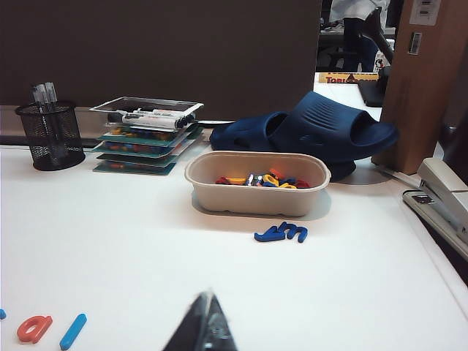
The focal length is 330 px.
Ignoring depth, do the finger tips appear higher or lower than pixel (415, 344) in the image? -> higher
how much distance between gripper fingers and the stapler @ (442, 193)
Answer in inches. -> 15.3
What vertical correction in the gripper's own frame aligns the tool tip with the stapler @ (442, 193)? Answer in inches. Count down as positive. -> 5.6
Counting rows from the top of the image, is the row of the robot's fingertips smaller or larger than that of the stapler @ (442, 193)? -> larger
